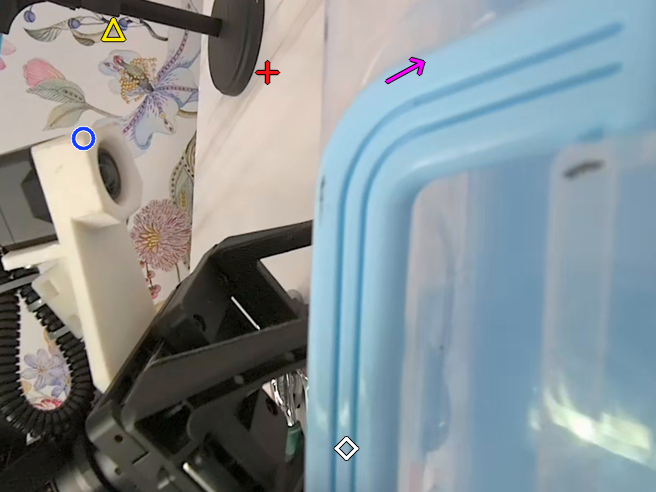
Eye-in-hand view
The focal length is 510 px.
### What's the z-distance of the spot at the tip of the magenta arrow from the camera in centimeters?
about 7.3cm

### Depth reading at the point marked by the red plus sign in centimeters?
about 45.4cm

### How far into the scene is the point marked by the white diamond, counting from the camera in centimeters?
about 8.3cm

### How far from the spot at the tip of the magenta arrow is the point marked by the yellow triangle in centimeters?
about 65.9cm

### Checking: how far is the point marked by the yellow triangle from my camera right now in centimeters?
about 62.3cm

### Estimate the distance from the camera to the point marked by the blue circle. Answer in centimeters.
about 16.5cm

